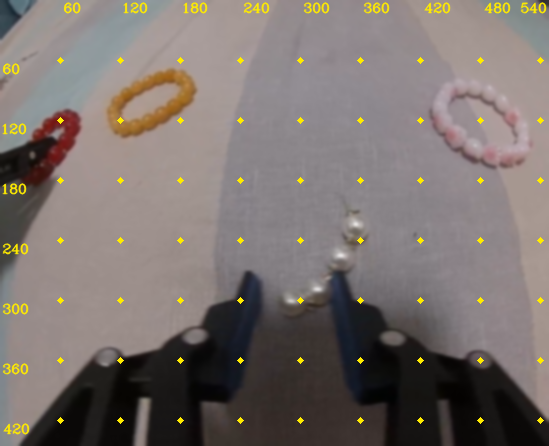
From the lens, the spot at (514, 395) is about 5 centimetres away.
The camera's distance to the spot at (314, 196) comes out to 14 centimetres.
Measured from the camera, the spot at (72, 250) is 14 centimetres away.
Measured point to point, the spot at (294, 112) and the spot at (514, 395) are 17 centimetres apart.
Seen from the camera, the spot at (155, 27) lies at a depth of 26 centimetres.
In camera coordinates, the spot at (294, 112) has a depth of 16 centimetres.
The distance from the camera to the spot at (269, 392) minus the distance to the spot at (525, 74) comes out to -6 centimetres.
